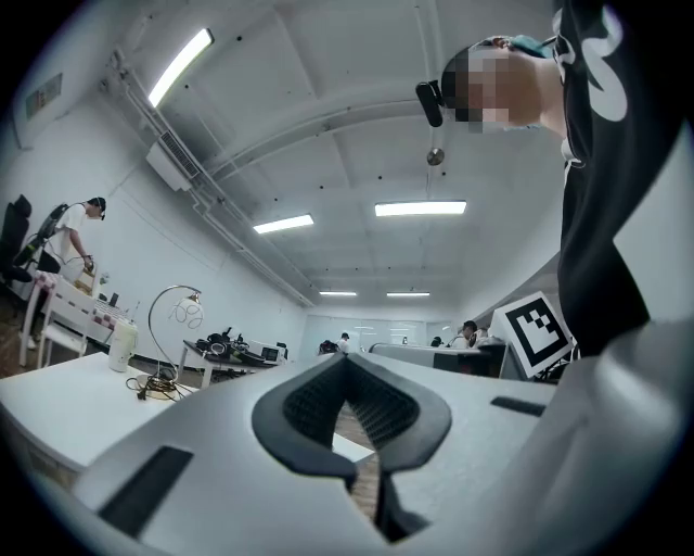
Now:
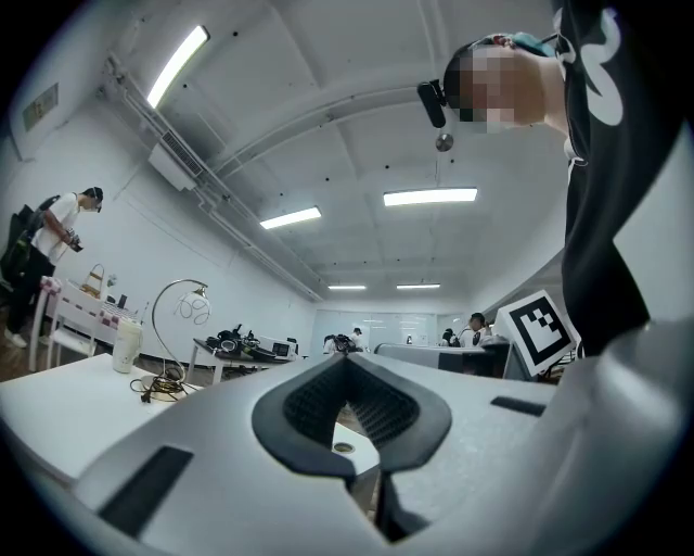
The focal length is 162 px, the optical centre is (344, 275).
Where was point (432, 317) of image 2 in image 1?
[421, 325]
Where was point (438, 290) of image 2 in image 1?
[428, 298]
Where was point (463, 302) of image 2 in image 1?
[452, 311]
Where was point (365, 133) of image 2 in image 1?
[360, 144]
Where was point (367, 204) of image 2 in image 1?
[359, 213]
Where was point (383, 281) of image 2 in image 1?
[374, 288]
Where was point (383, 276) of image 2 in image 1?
[374, 283]
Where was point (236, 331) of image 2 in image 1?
[226, 334]
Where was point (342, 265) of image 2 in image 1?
[333, 271]
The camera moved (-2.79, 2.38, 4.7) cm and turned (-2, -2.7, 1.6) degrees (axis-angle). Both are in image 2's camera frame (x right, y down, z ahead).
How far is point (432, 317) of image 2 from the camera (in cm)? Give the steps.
Same point in image 1: (421, 325)
Lens distortion: small
Corrected for the turn = (421, 325) rotated by (2, 2.7, -1.6) degrees = (431, 318)
Disparity in x = 431 - 432 = -1 px, too small to triangulate
Depth by eye ≈ 474.9 cm
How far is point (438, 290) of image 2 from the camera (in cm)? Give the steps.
Same point in image 1: (428, 298)
Lens distortion: too large to triangulate
Depth by eye ≈ 502.8 cm
